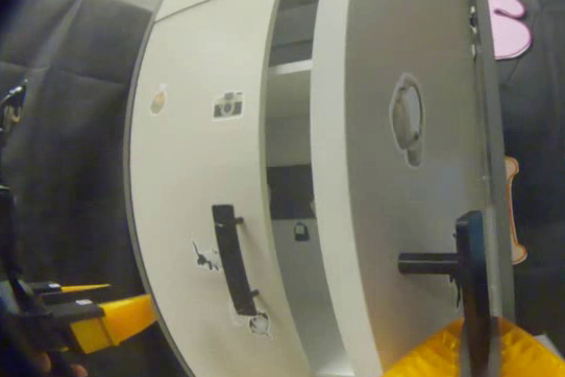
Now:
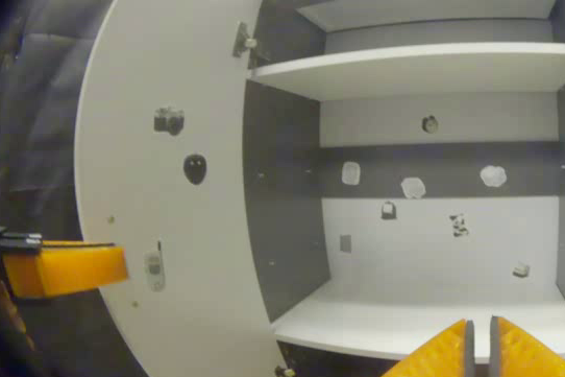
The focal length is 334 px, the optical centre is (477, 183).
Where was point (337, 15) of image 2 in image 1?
hidden
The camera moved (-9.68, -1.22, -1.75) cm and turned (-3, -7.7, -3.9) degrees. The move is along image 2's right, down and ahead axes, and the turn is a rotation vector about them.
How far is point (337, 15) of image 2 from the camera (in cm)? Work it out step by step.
Same point in image 1: hidden, so can't triangulate
Estimated depth ≈ 52.6 cm
